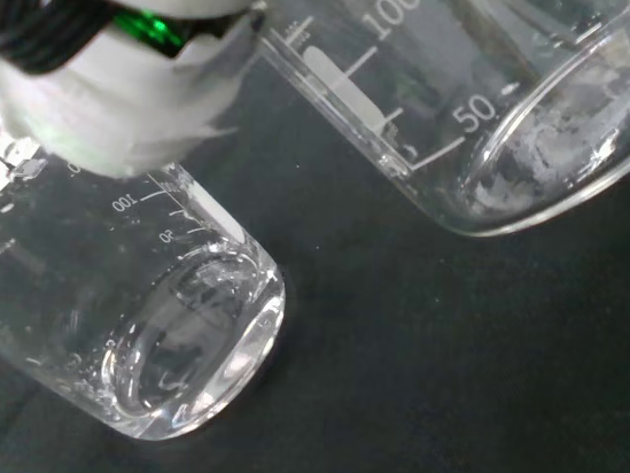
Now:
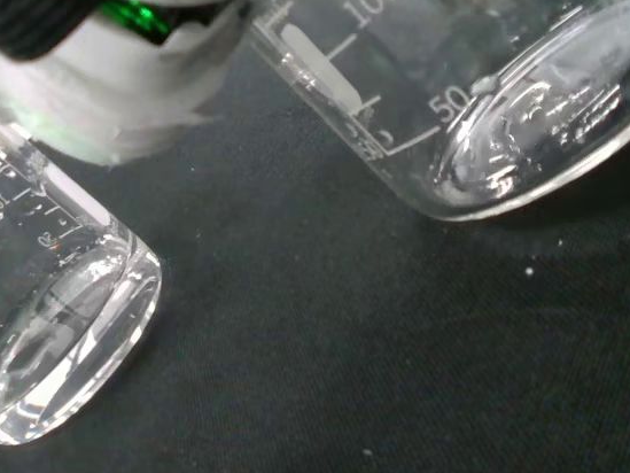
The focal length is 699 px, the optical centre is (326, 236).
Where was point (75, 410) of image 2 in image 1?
[210, 416]
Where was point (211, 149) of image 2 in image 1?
[316, 148]
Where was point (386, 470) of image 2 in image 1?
out of view
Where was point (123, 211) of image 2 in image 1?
[225, 202]
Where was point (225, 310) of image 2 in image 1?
[361, 338]
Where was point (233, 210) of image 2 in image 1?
[353, 225]
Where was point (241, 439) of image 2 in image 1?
out of view
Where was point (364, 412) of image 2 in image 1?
out of view
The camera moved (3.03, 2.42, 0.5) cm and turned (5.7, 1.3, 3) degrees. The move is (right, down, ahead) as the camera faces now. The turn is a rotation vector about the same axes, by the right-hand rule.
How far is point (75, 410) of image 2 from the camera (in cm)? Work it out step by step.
In image 1: (210, 416)
Lens distortion: small
Corrected for the turn = (210, 416) rotated by (-5.7, -1.3, -3) degrees = (201, 500)
Parallax in x = 201 - 75 = 126 px
Pixels from centre = 201 - 326 = -125 px
Depth = (focal length * move right - pixels from centre * move ahead) / parallax = (699 * 3.03 - (-125) * 0.5) / 126 = (2117.97 - (-62.5)) / 126 = 2180.47 / 126 = 17.3 cm
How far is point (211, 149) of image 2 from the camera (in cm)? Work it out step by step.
In image 1: (316, 148)
Lens distortion: small
Corrected for the turn = (316, 148) rotated by (-5.7, -1.3, -3) degrees = (298, 219)
Parallax in x = 298 - 211 = 87 px
Pixels from centre = 298 - 326 = -28 px
Depth = (focal length * move right - pixels from centre * move ahead) / parallax = (699 * 3.03 - (-28) * 0.5) / 87 = (2117.97 - (-14)) / 87 = 2131.97 / 87 = 24.5 cm
